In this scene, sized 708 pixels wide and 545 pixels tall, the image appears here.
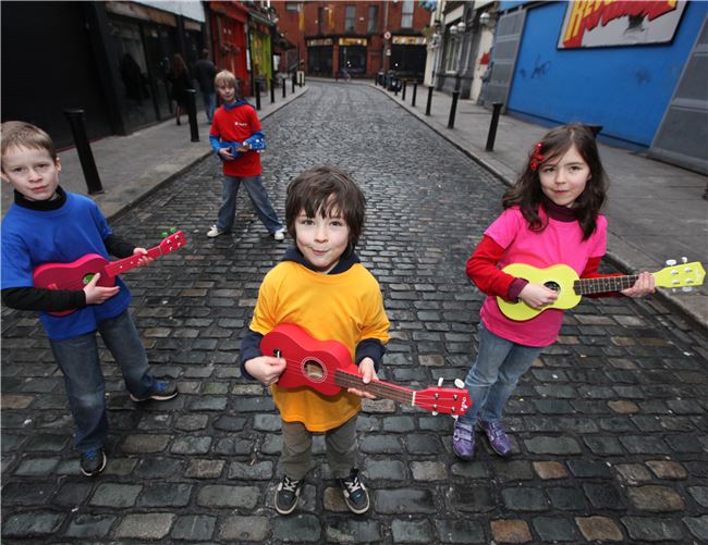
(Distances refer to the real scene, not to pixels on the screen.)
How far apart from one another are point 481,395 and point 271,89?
1863 centimetres

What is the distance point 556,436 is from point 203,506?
2.18 metres

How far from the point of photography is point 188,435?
2574mm

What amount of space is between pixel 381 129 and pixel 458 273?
389 inches

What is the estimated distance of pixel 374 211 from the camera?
6.32m

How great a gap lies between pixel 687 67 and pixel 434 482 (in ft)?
34.2

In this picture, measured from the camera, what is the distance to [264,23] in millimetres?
23141

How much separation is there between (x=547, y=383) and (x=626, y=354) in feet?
3.01

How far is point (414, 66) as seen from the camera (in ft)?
143

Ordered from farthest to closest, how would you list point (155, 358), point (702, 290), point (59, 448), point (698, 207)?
point (698, 207) > point (702, 290) > point (155, 358) > point (59, 448)

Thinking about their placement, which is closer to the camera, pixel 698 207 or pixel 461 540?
pixel 461 540

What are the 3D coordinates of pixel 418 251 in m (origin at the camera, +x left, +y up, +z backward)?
(-0.81, 0.26, -5.11)

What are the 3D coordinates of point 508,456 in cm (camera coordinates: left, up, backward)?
(-95, -113, -251)

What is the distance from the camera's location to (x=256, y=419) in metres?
2.71

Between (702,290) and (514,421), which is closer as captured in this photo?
(514,421)

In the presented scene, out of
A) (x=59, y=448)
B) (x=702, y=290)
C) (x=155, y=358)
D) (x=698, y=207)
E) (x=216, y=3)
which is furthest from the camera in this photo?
(x=216, y=3)

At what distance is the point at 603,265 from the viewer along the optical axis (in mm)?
4832

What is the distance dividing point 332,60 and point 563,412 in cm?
5310

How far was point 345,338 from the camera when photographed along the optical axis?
1.79 metres

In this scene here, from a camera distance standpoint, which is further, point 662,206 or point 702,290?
point 662,206

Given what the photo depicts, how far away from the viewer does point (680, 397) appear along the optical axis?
3.01 m

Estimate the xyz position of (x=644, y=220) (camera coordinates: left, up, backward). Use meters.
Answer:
(-4.19, 0.75, -5.89)

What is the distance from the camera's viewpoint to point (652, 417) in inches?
112
